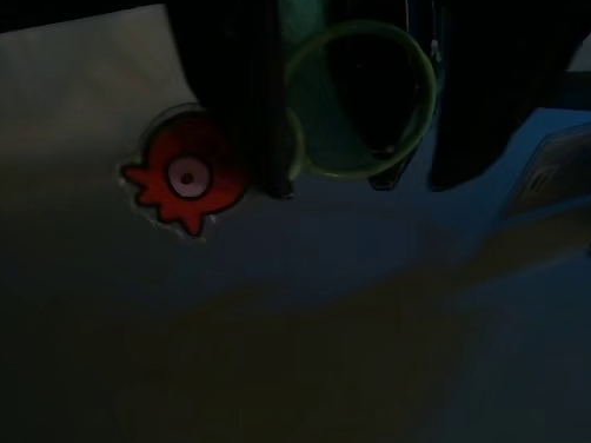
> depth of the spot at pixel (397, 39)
About 9.6 cm.
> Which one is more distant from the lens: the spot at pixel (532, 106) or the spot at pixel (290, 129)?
The spot at pixel (290, 129).
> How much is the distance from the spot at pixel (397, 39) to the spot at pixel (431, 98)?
About 1.4 cm.
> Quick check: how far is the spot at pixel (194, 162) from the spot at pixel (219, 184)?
About 0.7 cm.
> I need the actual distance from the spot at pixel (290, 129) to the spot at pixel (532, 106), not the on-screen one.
About 4.6 cm.
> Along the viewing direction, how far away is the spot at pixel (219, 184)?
About 9.9 cm.
